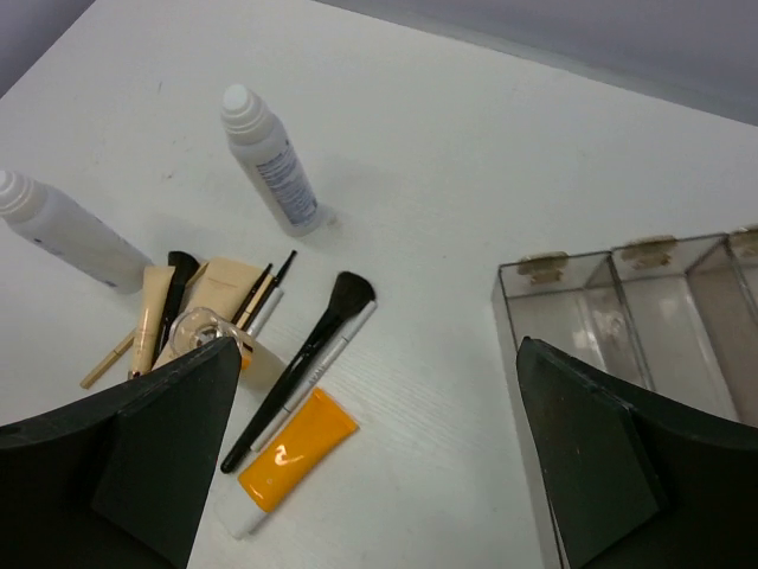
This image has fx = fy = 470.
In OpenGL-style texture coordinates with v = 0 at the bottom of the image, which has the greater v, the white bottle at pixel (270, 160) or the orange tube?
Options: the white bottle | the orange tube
the white bottle
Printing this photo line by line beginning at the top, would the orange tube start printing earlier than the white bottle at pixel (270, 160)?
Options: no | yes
no
